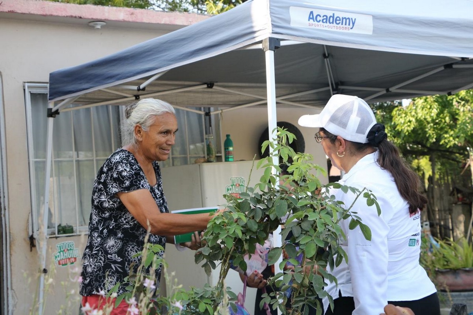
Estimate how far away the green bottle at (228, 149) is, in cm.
589.8
